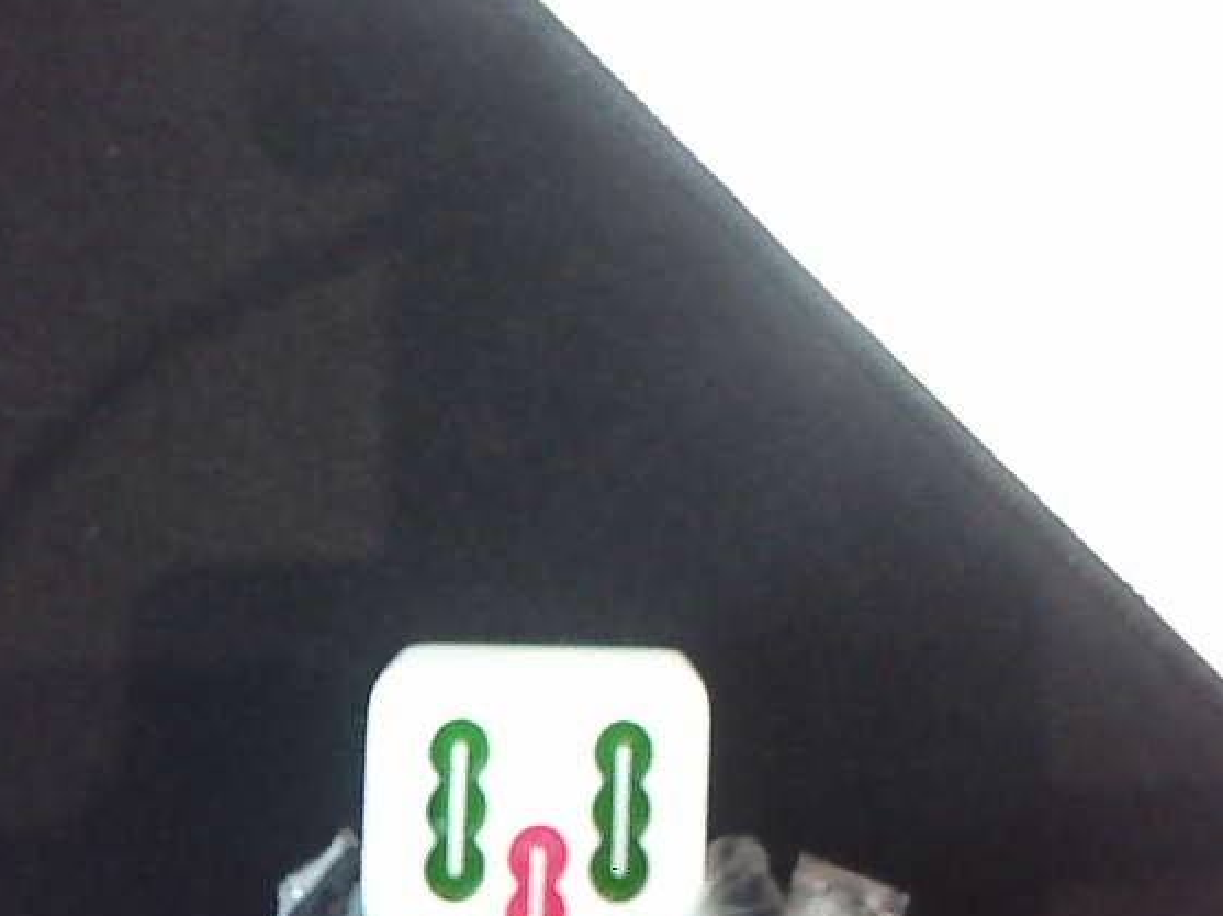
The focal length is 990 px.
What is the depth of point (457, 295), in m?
0.11
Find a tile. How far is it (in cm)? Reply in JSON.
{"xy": [536, 789], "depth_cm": 9.6}
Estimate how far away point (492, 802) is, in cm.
9.6
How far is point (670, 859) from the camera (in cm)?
9.7
